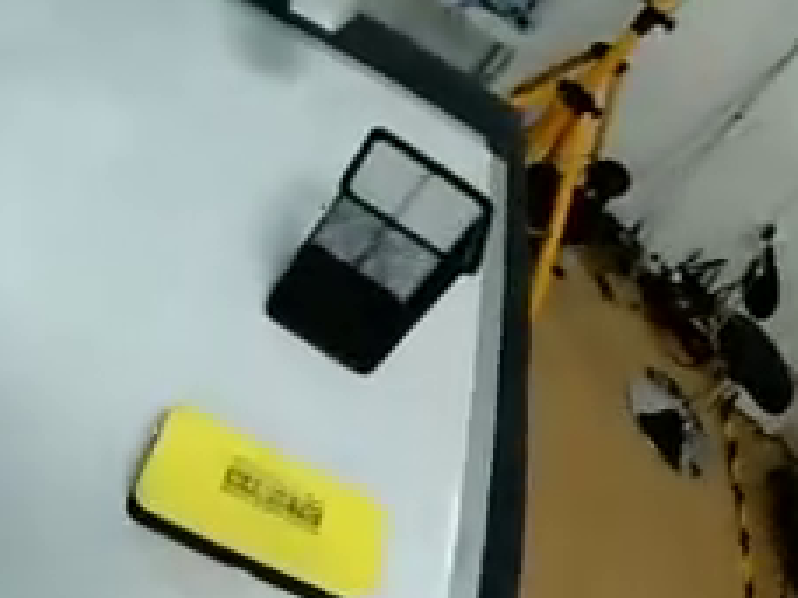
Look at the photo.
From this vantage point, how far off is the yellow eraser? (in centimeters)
29.6cm
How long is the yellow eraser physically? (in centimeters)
10.7cm
